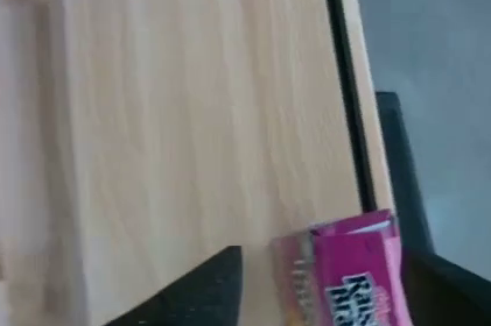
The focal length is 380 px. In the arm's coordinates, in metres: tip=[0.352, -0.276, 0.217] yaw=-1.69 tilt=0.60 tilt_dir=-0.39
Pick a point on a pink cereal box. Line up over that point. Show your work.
Pink cereal box: pixel (356, 303)
Going straight down, the gripper lands at: (267, 278)
Error right in the image ~ 0.022 m
Error up in the image ~ -0.012 m
Image right, in the arm's axes = (cos(yaw), sin(yaw)) = (cos(-1.69), sin(-1.69)) = (-0.119, -0.993)
Image up, in the arm's axes = (-sin(yaw), cos(yaw)) = (0.993, -0.119)
Move = error right * image right + error up * image up = 0.022 * (-0.119, -0.993) + (-0.012) * (0.993, -0.119) = (-0.015, -0.020) m
Target = tip + move = (0.352, -0.276) + (-0.015, -0.020) = (0.337, -0.296) m
Length of the move = sqrt((-0.015)**2 + (-0.020)**2) = 0.025 m
Already lined up (within 0.02 m)? 0.025 >= 0.02, so no
